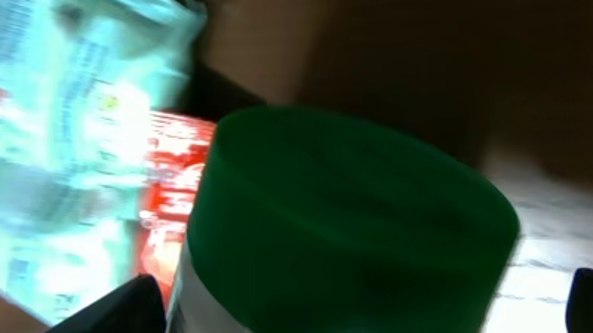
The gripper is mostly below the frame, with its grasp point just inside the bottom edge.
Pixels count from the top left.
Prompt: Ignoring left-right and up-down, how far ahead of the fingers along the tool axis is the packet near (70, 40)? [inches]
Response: 2.4 inches

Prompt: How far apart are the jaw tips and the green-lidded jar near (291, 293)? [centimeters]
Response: 2.5 centimeters

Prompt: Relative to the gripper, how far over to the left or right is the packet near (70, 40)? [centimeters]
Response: left: 8.1 centimeters

